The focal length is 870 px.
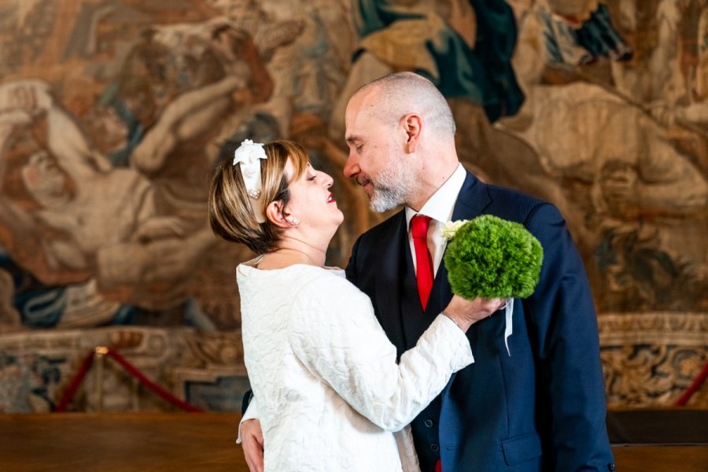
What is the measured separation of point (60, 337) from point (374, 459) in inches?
283

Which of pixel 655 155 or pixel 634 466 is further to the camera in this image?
pixel 655 155

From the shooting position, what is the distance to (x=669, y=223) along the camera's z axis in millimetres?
8852

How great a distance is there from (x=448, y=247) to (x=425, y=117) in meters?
0.86

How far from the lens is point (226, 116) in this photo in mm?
9742

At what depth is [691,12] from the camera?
29.1 ft

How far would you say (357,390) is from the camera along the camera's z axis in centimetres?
301

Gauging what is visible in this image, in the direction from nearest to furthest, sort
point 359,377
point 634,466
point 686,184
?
point 359,377, point 634,466, point 686,184

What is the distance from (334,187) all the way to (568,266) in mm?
6354

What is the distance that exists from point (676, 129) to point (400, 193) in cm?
614

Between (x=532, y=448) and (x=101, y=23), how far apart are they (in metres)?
8.14

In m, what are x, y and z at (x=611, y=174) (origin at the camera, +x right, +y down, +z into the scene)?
(2.65, -0.64, 9.01)

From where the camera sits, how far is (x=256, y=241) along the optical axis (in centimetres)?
339

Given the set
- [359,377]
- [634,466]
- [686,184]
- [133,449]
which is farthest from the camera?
[686,184]

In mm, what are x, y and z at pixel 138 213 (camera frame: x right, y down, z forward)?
(-2405, -250, 9742)

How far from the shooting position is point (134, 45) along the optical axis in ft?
32.3

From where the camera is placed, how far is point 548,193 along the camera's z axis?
9172 mm

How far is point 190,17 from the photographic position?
9812 mm

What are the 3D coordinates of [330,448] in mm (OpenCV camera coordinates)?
(-82, 746, 3078)

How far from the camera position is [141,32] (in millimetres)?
9852

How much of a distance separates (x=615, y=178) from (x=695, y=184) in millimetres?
781

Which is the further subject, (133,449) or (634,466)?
(133,449)

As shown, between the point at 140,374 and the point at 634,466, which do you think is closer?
the point at 634,466
